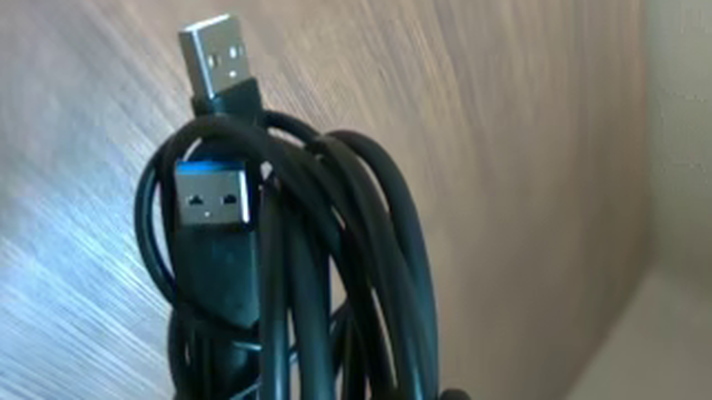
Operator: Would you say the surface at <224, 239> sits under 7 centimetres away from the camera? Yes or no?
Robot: no
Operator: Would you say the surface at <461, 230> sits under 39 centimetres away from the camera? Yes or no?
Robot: no
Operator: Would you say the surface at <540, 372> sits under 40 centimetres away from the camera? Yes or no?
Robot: no
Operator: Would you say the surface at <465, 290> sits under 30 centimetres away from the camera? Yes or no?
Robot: no
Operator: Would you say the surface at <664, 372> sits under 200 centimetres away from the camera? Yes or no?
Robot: yes
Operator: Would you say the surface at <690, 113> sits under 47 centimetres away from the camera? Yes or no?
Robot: no
